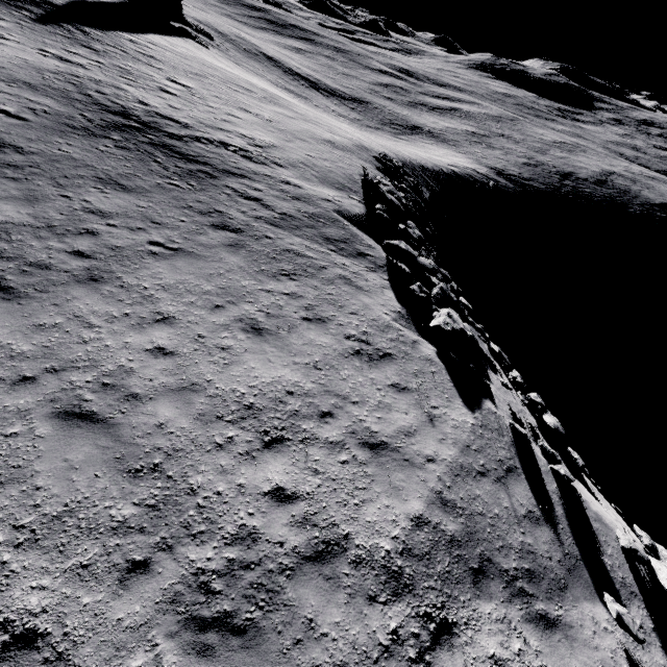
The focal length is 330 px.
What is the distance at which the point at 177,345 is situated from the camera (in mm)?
7727

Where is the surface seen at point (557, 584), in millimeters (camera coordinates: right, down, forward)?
(4556, 5108, 6797)

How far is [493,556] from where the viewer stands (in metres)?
6.61

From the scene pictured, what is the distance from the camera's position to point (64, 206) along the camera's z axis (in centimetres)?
1005

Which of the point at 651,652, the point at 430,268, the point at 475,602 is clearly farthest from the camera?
the point at 430,268

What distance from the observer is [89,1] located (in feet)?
101

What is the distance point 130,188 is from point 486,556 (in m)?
14.9

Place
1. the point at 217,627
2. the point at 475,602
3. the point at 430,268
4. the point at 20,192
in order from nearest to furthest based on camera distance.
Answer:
the point at 217,627, the point at 475,602, the point at 20,192, the point at 430,268

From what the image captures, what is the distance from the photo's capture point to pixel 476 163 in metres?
59.9

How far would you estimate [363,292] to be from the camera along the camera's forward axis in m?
11.4

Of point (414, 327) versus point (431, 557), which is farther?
point (414, 327)

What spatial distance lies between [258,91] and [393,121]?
4640 cm

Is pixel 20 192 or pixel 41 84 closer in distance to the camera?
pixel 20 192

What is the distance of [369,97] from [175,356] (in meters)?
89.4

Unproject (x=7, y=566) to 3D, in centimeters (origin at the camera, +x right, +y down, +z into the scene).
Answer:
(-440, 315, 451)

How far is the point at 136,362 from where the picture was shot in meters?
7.14

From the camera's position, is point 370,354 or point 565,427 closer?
point 370,354

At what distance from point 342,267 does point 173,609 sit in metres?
10.2

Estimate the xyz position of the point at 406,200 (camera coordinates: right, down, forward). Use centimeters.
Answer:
(466, -842, 2114)

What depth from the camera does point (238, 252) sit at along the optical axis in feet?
35.9

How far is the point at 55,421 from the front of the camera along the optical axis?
19.4ft

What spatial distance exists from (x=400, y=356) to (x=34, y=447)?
810 centimetres

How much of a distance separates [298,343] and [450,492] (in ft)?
16.2
